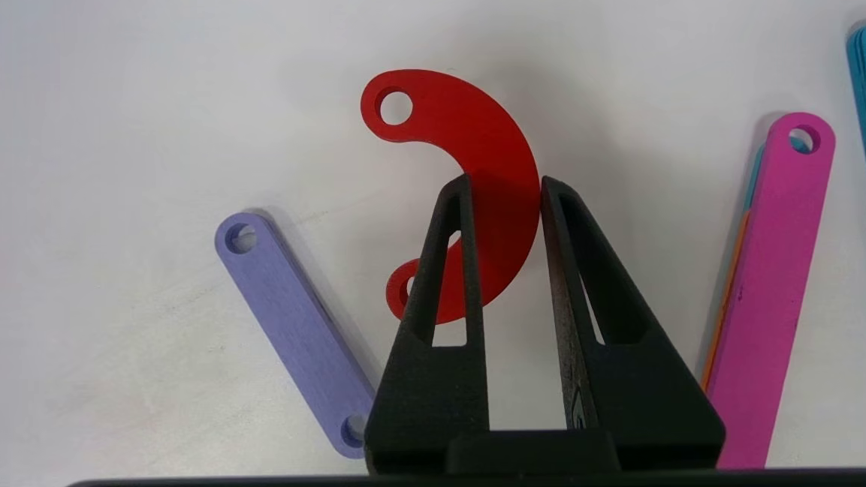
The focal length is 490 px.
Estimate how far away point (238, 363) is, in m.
0.158
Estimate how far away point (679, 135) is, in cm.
16.4
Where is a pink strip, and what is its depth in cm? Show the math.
Position in the image: (753, 350)
Edges: (733, 283), (802, 299)
Size in the image = sqrt((802 - 733)^2 + (299 - 283)^2) = 71 px
Actual size: about 2.1 cm
Distance from the camera = focal length * actual size / size in the image = 490 * 2.1 / 71 = 14.5 cm
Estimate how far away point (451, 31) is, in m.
0.172
